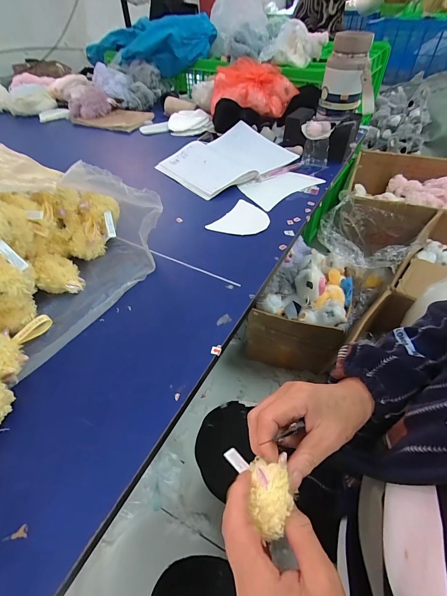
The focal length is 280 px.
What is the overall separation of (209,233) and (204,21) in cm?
81.7

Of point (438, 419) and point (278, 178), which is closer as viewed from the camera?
point (438, 419)

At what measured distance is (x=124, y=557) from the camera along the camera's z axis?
605 millimetres

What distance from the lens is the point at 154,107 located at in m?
0.925

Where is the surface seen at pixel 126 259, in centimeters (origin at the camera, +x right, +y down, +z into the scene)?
(-14.9, -5.9, 43.5)

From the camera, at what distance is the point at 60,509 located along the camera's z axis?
9.02 inches

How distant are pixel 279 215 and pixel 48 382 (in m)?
0.426

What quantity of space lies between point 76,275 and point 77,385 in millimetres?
156

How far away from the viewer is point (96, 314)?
0.356 metres

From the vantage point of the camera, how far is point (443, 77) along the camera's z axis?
1711 millimetres

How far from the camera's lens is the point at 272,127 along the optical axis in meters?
0.770

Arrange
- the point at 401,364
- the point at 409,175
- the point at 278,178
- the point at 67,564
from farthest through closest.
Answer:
the point at 409,175, the point at 278,178, the point at 401,364, the point at 67,564

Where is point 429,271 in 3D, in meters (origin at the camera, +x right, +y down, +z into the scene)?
(0.542, -0.070, 0.747)

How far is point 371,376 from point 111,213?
39.5 centimetres

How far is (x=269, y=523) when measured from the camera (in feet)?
0.702

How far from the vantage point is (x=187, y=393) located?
292mm

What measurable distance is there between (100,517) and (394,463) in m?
0.239

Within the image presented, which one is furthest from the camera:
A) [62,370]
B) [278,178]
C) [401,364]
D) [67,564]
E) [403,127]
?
[403,127]

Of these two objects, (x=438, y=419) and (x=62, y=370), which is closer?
(x=438, y=419)

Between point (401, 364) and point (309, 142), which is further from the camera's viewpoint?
point (309, 142)

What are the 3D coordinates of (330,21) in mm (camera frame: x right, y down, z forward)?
(753, -1941, 1993)

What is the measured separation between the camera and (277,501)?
214 millimetres

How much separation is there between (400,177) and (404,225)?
1.664ft
